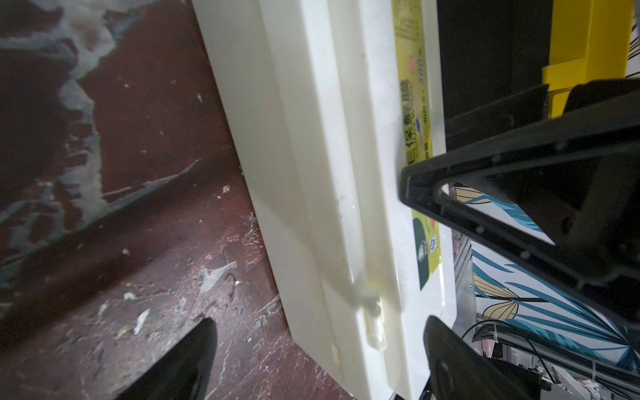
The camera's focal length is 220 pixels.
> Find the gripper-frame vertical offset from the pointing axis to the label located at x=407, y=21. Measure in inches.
Move 4.3 in up.
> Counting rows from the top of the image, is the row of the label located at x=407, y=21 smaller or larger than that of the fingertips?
The row number is smaller for the label located at x=407, y=21.
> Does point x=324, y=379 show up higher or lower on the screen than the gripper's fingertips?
Point x=324, y=379 is lower in the 2D image.
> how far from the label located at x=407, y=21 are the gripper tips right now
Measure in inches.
The label located at x=407, y=21 is 5.1 in away.
